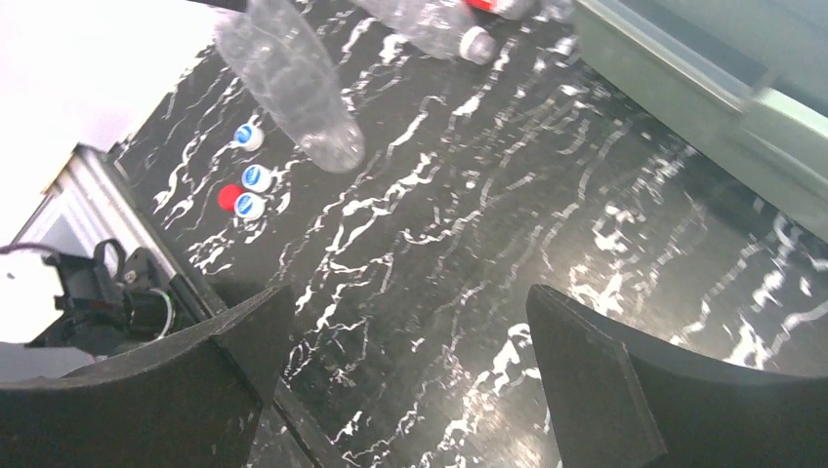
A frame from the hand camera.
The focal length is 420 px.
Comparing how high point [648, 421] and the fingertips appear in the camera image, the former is lower.
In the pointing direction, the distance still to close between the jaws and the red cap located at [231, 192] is 11 in.
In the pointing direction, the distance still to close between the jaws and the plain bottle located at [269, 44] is 8 in.
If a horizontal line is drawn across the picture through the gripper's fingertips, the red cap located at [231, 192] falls above it.
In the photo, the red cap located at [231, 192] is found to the left of the gripper.
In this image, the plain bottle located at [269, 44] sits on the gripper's left.
